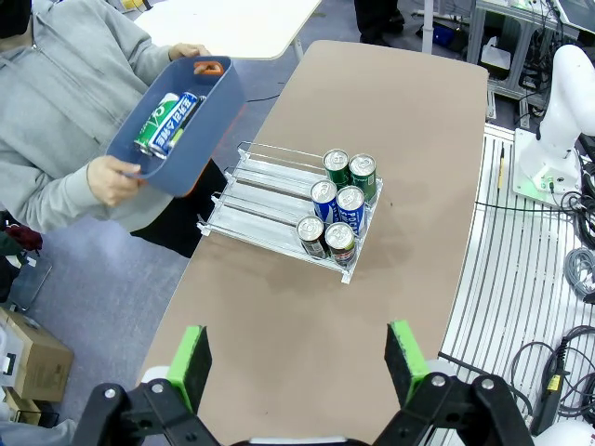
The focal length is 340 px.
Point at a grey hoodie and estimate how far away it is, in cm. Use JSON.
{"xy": [71, 87], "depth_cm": 53.8}
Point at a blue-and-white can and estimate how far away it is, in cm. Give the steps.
Location: (350, 199)
Edge pixels: (339, 212), (364, 210)
Size in the image = sqrt((364 - 339)**2 + (212 - 210)**2) = 25 px
Physical size ~ 4.7 cm
Depth = focal length * physical size / size in the image = 340 * 4.7 / 25 = 63.9 cm
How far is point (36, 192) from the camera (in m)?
0.561
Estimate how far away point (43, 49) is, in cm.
46.6
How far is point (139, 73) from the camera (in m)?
0.720
